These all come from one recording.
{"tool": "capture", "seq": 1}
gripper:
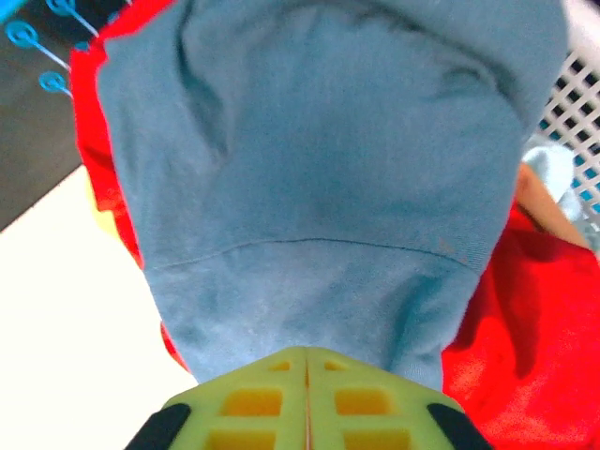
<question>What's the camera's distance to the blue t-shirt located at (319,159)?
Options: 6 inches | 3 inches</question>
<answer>6 inches</answer>
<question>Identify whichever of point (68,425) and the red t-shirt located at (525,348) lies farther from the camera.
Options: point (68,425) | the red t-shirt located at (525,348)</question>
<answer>point (68,425)</answer>
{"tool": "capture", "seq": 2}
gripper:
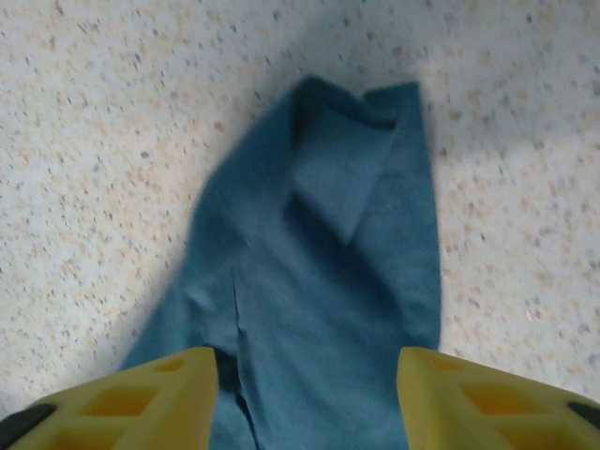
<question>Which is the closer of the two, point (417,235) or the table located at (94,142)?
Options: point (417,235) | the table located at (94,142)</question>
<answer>point (417,235)</answer>
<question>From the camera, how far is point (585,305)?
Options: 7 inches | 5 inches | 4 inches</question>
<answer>5 inches</answer>
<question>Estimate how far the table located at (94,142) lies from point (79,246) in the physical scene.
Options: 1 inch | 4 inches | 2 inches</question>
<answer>2 inches</answer>
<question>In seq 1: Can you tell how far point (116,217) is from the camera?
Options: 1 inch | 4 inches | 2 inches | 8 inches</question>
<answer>8 inches</answer>
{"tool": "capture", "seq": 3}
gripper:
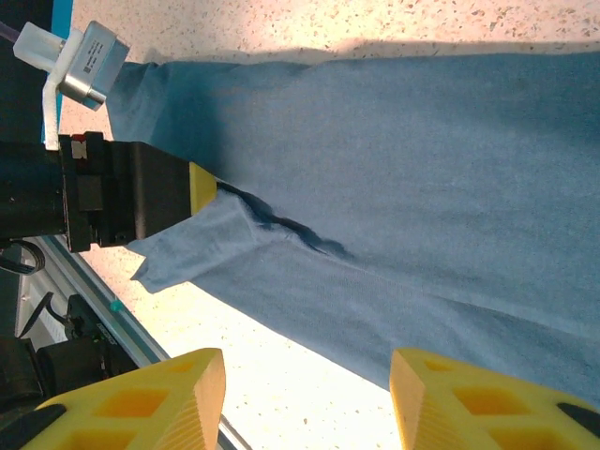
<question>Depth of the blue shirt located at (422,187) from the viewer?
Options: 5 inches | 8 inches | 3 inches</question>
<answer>8 inches</answer>
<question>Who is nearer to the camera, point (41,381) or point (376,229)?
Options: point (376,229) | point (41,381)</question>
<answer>point (376,229)</answer>
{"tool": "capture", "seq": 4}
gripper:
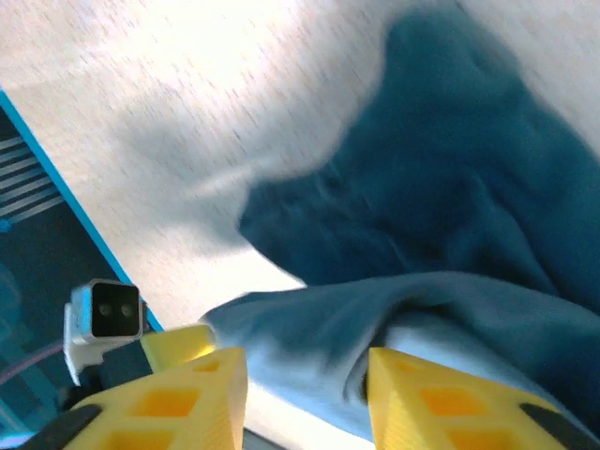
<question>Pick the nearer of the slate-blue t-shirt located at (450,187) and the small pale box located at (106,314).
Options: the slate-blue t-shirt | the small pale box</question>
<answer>the slate-blue t-shirt</answer>
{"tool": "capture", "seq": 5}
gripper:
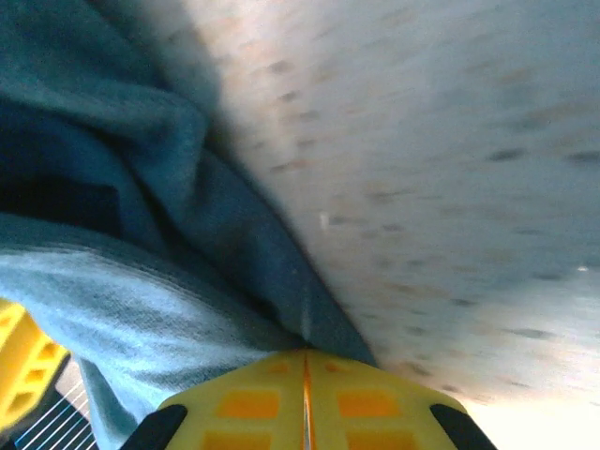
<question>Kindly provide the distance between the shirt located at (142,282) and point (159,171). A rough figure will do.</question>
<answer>1 inch</answer>
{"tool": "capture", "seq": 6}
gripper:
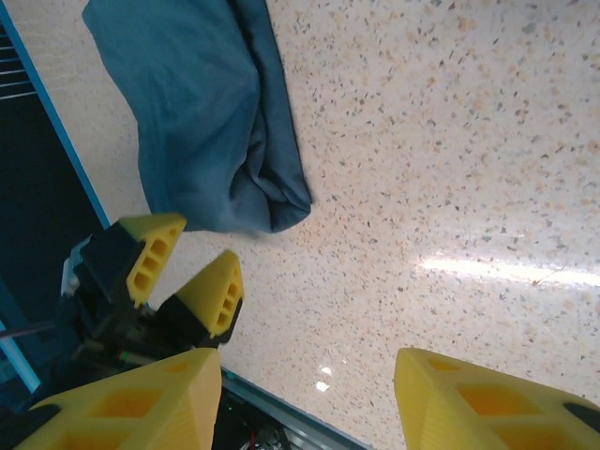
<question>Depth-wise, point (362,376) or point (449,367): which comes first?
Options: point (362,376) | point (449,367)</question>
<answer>point (449,367)</answer>
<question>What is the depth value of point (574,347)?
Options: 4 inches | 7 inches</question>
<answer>7 inches</answer>
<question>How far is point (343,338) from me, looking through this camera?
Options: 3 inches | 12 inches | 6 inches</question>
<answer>12 inches</answer>
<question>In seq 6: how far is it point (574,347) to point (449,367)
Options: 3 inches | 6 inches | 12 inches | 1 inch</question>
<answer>6 inches</answer>
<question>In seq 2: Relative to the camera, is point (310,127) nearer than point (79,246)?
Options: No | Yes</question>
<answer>Yes</answer>
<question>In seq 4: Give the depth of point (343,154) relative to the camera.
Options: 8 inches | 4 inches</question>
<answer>8 inches</answer>
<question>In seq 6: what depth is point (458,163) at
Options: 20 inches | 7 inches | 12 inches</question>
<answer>7 inches</answer>
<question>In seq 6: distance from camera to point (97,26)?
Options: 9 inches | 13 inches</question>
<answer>13 inches</answer>
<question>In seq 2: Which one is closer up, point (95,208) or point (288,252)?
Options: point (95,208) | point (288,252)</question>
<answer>point (288,252)</answer>
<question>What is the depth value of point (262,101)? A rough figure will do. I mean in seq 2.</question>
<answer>6 inches</answer>
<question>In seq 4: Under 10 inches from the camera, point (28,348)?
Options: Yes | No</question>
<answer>No</answer>
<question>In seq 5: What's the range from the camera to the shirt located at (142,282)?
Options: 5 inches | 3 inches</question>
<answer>3 inches</answer>
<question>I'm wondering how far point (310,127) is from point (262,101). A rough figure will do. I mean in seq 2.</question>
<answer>1 inch</answer>
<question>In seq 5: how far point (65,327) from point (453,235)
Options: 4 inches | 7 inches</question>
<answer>4 inches</answer>
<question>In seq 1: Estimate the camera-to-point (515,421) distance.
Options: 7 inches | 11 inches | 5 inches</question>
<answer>5 inches</answer>
